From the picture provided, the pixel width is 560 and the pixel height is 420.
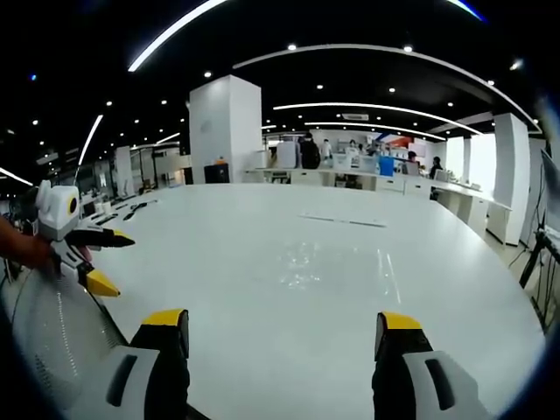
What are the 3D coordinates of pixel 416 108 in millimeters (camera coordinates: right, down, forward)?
(3835, -3321, 3341)

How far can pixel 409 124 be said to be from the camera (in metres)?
4.383

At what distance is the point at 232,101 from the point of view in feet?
7.410

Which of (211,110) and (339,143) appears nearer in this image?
(211,110)

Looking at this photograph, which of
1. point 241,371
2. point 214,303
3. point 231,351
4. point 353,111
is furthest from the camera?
point 353,111

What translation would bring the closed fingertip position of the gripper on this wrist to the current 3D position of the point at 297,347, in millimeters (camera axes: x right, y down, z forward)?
(10, 94, 65)

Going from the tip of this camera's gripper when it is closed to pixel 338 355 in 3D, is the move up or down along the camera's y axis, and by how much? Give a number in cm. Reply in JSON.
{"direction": "down", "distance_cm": 9.9}

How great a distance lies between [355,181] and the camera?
13.452 feet

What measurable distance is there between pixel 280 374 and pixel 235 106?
10.024 ft

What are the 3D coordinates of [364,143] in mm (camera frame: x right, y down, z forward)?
(2839, -2839, 5369)

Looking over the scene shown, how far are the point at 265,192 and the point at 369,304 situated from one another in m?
0.940

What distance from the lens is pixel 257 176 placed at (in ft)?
10.153

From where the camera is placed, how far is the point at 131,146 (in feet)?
14.420

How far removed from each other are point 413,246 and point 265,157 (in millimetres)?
2505

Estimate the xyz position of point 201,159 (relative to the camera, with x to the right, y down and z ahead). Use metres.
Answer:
(-1.302, -1.108, 2.726)

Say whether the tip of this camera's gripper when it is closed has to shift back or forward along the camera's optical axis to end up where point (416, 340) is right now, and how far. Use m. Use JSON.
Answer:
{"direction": "back", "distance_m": 0.070}

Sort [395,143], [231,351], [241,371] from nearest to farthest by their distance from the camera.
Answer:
1. [241,371]
2. [231,351]
3. [395,143]

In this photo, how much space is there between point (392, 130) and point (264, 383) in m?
7.059

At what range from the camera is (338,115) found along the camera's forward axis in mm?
4841

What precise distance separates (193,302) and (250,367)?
152 millimetres

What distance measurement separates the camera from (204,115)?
245.5cm

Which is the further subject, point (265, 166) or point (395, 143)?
point (395, 143)

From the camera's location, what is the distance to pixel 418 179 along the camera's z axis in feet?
6.712

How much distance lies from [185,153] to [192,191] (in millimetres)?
2403

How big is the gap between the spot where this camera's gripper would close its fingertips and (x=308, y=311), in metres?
0.147

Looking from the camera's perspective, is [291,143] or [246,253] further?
[291,143]

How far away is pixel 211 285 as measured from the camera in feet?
1.015
